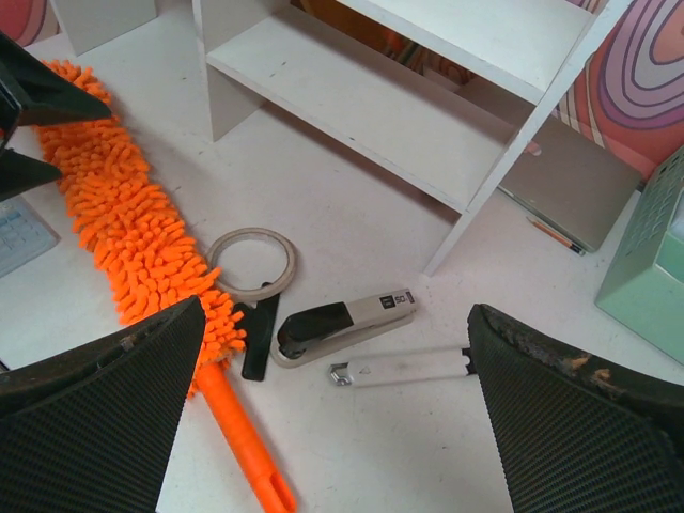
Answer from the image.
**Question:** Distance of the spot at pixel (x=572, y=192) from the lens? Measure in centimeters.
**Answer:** 59.0 cm.

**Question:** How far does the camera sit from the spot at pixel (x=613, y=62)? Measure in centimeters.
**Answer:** Maybe 61.6 cm.

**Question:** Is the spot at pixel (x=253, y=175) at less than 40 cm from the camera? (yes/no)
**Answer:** No.

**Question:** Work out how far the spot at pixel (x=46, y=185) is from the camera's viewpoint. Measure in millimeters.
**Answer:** The depth is 466 mm.

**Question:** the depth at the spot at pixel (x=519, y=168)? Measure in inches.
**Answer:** About 23.5 in.

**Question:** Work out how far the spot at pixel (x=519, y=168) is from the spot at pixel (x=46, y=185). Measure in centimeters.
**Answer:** The distance is about 59.8 cm.

